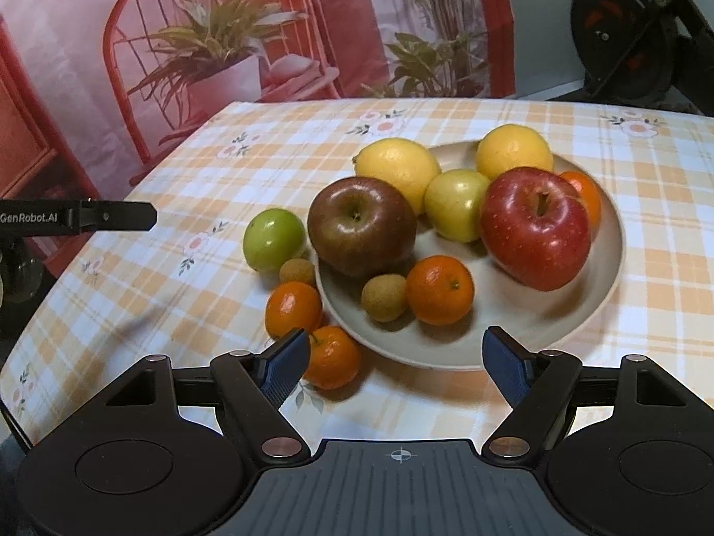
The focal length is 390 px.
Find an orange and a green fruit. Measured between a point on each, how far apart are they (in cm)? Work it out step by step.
Orange: pixel (438, 284), depth ≈ 19.7 cm
Green fruit: pixel (274, 235), depth ≈ 25.3 cm
Difference across the image ≈ 10.8 cm
Depth difference = 25.3 - 19.7 = 5.6 cm
Total distance = sqrt(difference across the image^2 + depth difference^2) = sqrt(10.8^2 + 5.6^2) = 12.2 cm
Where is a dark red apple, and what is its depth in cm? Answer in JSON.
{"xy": [533, 216], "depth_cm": 18.4}
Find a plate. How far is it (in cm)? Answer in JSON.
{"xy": [539, 319], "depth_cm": 20.2}
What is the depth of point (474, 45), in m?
0.835
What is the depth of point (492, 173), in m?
0.240
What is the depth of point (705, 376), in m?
0.149
